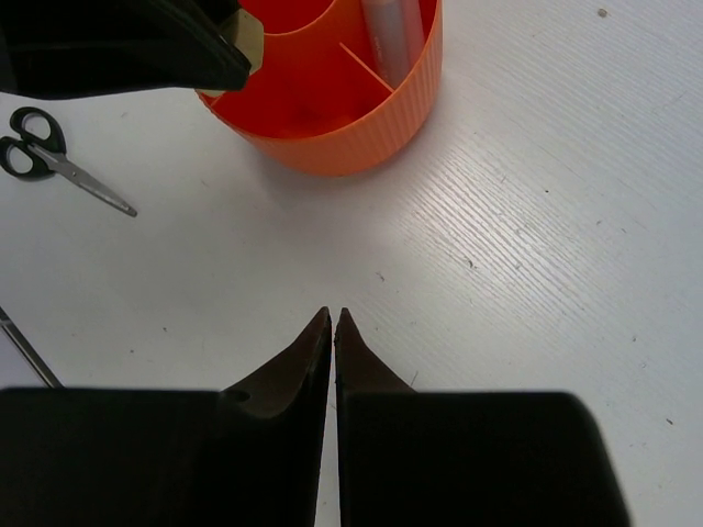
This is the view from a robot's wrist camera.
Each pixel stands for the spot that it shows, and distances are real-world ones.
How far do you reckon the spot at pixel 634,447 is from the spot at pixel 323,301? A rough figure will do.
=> Approx. 22 cm
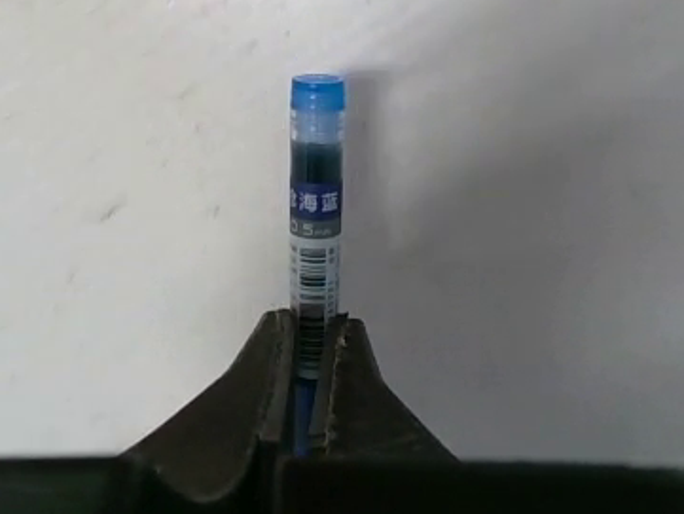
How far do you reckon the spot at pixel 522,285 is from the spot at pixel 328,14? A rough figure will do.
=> Approx. 7 cm
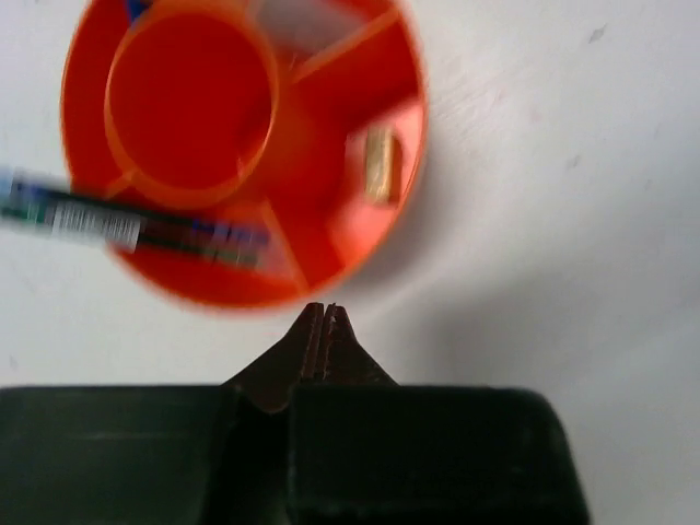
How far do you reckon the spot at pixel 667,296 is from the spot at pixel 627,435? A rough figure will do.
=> Approx. 8 cm
